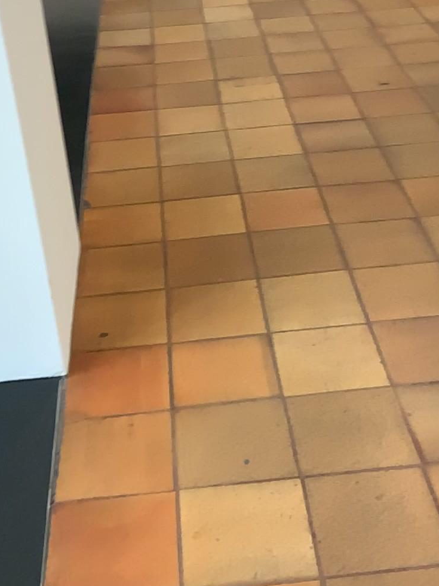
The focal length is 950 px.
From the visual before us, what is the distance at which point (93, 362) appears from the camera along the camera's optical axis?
7.64ft

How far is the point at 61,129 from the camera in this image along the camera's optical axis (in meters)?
3.45

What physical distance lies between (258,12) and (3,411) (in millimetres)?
2911

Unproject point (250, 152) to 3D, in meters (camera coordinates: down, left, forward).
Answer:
(-0.49, -0.11, 3.26)

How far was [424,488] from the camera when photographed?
6.29 feet

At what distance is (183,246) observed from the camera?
2.76m

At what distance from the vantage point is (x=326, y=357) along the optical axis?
229 centimetres

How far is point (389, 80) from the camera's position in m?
3.75

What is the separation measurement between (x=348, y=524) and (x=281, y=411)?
1.16 feet

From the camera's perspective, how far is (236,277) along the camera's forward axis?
2605 mm

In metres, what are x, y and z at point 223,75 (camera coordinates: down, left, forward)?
(-0.89, -0.02, 3.86)

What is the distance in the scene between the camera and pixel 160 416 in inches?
84.7

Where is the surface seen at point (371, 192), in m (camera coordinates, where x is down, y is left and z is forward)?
(-0.32, -0.48, 2.96)

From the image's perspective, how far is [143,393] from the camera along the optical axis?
87.4 inches
